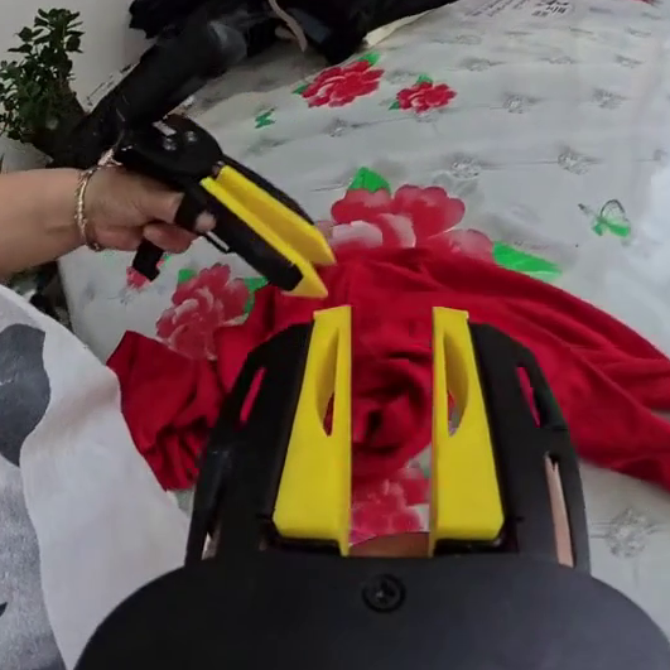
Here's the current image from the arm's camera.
### Along the viewing direction, how far away is the red long sleeve @ (x=646, y=408), in inches?
10.5 inches.

### How far into the scene is the spot at (x=353, y=252), counting from the camera, in inches?
18.7 inches.

### how far the spot at (x=543, y=95) from the spot at (x=466, y=178)
(in inches)
10.8 inches.

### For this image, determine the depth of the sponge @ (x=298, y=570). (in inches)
I don't see the sponge anywhere in the frame.

